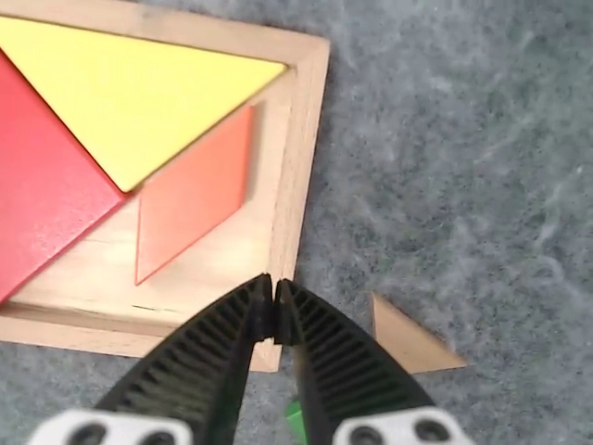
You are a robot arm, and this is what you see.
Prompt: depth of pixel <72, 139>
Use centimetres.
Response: 14.8cm

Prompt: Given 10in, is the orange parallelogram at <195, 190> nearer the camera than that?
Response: Yes

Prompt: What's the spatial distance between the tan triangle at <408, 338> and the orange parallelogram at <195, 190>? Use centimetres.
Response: 9.9cm

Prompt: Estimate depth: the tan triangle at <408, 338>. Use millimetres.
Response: 164mm

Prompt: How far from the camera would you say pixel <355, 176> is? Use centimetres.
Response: 15.8cm

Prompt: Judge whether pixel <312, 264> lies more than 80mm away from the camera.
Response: Yes

